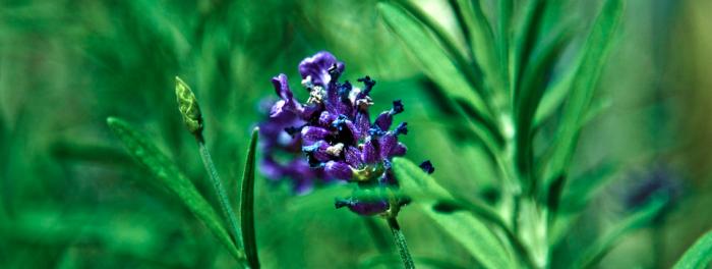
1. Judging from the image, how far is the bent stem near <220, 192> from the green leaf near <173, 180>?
1.0 centimeters
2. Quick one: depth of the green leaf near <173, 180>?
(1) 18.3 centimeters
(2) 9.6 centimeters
(1) 18.3 centimeters
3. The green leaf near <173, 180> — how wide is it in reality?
0.3 centimeters
